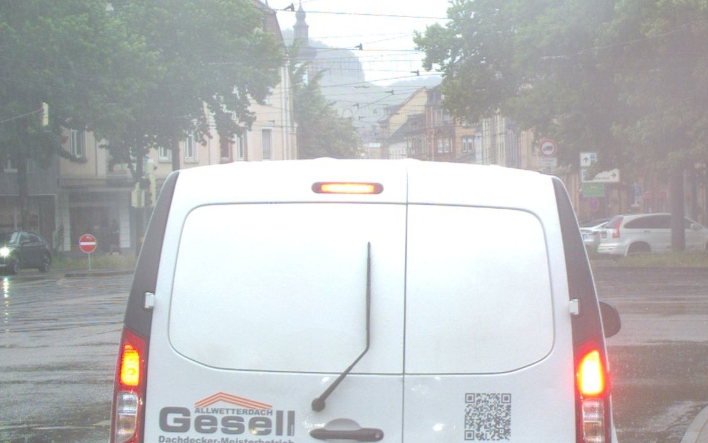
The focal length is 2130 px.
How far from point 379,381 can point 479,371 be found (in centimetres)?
33

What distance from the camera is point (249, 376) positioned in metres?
6.88

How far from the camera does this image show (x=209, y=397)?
692 cm

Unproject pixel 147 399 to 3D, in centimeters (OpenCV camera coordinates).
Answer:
(-67, 57, 693)

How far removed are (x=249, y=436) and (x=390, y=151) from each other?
1020 mm

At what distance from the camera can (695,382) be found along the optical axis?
6866 mm

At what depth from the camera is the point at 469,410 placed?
6827 millimetres

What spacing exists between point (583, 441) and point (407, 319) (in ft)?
2.25

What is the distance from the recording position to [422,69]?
273 inches

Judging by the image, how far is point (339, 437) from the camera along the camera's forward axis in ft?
22.4

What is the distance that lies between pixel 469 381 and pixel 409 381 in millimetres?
194

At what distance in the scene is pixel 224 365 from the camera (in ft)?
22.6

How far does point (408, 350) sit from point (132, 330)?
896 mm

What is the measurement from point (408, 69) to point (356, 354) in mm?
941

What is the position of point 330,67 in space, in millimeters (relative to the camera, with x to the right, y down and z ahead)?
(-77, -489, 6850)

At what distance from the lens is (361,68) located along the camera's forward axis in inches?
271

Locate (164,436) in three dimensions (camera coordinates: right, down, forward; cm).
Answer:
(-62, 69, 694)

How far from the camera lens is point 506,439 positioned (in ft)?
22.4
